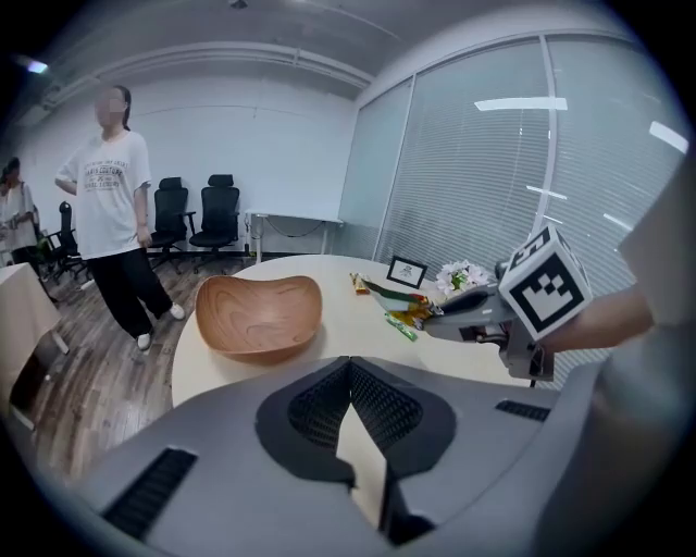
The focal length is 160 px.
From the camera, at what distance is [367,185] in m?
1.626

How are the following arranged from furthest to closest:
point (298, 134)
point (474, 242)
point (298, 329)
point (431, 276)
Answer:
point (298, 134) → point (431, 276) → point (474, 242) → point (298, 329)

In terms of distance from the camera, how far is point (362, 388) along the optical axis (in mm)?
87

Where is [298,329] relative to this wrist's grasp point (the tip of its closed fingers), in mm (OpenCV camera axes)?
(-110, 51, 209)

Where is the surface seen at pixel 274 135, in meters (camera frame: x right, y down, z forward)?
(-0.954, -1.846, 1.622)

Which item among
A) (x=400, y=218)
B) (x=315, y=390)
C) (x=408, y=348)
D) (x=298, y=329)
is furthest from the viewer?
(x=400, y=218)

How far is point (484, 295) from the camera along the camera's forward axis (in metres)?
0.185

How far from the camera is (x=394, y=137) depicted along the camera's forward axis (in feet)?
3.899

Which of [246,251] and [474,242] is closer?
[474,242]

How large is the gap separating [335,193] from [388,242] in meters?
1.311

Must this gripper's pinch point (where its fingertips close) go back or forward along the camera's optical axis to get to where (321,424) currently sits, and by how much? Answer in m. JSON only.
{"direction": "back", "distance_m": 0.039}

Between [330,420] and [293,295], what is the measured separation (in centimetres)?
32.5

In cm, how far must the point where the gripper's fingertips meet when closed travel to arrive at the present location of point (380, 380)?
3.5

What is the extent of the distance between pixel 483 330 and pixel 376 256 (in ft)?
4.643

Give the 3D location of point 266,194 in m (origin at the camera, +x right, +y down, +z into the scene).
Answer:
(-1.088, -1.122, 1.928)

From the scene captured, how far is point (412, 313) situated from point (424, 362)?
0.202 m

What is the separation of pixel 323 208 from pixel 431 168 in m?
1.603

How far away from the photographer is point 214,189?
1.599 metres

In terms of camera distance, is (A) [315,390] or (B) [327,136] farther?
(B) [327,136]

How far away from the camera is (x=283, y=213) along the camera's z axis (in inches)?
72.21

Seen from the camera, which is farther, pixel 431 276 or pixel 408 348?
pixel 431 276

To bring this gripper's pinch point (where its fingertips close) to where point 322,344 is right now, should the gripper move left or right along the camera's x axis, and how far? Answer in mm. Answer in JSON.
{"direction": "left", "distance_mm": 62}

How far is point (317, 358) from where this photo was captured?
28.8cm

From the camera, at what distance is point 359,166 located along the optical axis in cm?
174.4

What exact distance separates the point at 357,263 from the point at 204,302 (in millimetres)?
664

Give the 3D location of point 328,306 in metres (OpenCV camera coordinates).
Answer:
(-0.054, 0.078, 0.449)

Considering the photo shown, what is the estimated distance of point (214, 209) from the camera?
1644 mm
